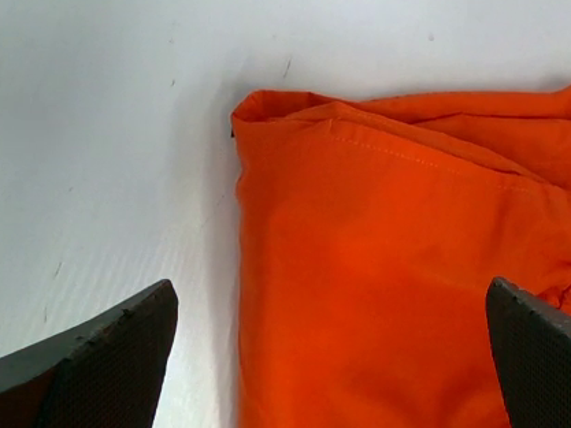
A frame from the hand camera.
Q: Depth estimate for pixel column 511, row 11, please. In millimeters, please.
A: 305 millimeters
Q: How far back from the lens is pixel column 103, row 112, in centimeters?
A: 23.6 centimeters
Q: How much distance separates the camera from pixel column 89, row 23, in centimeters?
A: 23.5 centimeters
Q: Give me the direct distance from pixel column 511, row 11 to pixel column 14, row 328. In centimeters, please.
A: 31.1 centimeters
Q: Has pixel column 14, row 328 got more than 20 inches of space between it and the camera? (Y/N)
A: N
